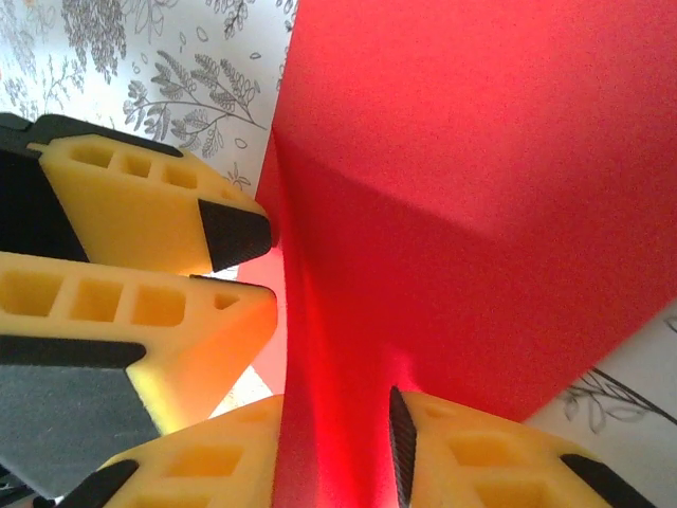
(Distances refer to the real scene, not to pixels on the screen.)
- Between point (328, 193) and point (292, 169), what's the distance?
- 0.015 m
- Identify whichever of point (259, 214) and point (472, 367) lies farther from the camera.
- point (259, 214)
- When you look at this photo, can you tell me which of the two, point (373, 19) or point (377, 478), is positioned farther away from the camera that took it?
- point (377, 478)
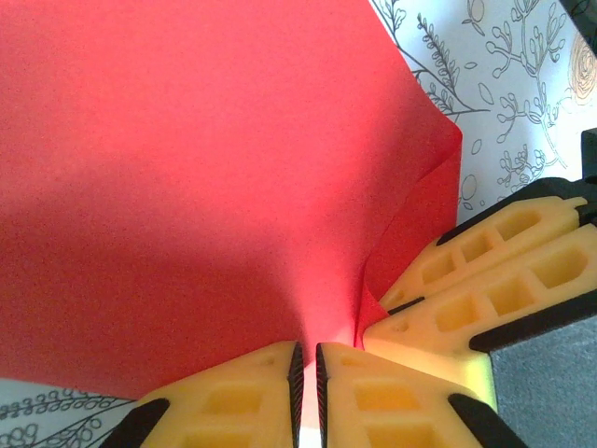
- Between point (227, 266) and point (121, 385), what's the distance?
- 0.030 m
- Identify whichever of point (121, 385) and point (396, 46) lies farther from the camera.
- point (396, 46)
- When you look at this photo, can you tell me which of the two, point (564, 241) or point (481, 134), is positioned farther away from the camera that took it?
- point (481, 134)
